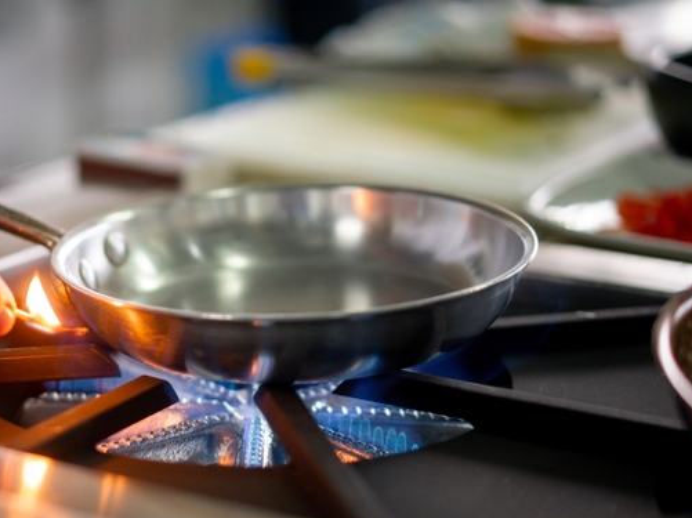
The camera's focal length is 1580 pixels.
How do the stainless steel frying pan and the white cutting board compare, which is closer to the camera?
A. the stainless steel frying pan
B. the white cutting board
A
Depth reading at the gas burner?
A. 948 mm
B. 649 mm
B
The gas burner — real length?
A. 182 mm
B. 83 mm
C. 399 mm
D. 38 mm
A
